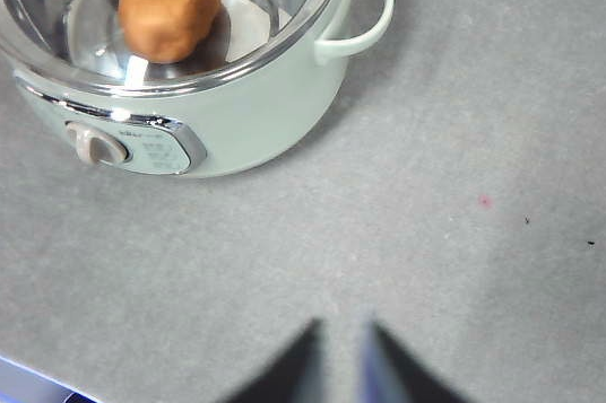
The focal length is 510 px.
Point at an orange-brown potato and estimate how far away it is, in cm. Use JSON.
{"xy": [169, 6], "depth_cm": 34.6}
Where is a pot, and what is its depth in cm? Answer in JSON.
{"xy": [219, 112], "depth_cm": 31.4}
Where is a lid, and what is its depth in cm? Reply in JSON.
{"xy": [49, 10], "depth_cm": 38.5}
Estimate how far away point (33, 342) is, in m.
0.377
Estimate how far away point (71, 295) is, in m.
0.389
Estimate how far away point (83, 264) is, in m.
0.396
